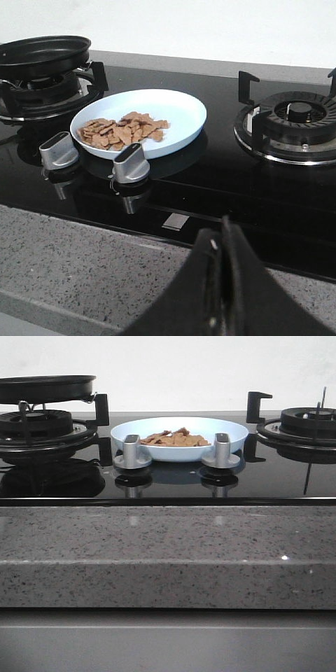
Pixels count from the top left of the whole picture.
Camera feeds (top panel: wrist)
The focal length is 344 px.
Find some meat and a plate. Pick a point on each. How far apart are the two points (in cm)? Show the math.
Meat: at (123, 130), depth ≈ 45.9 cm
Plate: at (180, 105), depth ≈ 53.6 cm
Offset across the image ≈ 8.2 cm
Depth offset = 53.6 - 45.9 = 7.7 cm
Distance = √(offset across the image² + depth offset²) = √(8.2² + 7.7²) = 11.2 cm
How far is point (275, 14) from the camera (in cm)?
67.6
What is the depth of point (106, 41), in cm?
82.3
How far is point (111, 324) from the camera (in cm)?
26.3
